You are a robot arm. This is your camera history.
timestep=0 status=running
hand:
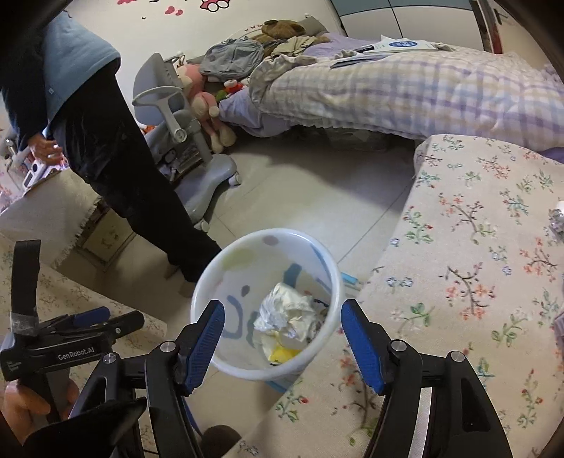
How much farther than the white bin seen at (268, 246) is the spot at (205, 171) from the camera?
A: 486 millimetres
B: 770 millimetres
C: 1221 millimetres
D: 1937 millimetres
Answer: B
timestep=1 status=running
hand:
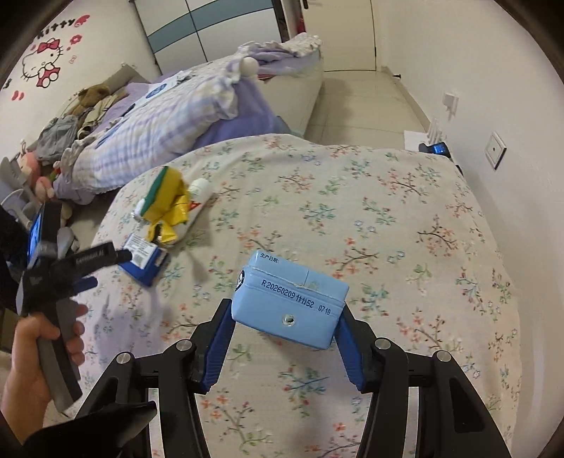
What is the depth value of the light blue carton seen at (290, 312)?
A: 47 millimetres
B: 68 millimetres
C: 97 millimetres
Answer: C
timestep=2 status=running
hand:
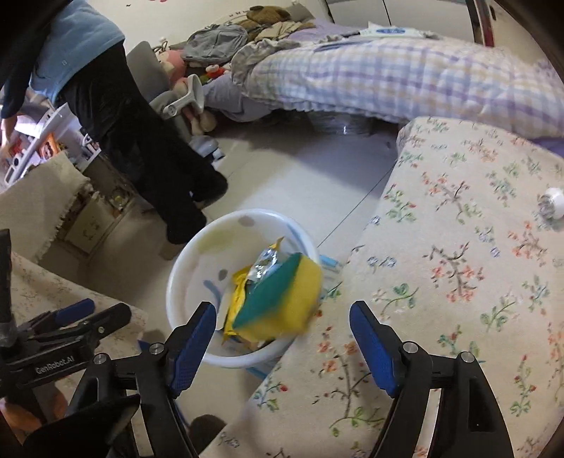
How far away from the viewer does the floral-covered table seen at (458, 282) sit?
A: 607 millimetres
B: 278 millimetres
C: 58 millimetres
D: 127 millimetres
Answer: D
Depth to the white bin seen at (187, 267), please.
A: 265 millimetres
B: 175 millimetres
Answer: A
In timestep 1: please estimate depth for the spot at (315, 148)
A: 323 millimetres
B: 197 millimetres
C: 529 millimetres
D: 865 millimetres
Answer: A
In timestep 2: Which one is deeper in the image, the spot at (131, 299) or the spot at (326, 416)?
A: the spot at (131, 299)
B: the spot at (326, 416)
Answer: A
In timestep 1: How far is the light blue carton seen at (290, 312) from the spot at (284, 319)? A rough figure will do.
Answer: 5 millimetres
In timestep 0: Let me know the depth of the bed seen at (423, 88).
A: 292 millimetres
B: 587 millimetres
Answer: A
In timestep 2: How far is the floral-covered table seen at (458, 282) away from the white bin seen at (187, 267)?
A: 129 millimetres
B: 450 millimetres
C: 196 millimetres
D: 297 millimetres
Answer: D
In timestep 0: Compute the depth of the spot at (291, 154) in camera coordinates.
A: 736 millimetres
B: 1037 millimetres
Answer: B
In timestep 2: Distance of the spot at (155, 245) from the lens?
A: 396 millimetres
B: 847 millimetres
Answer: B
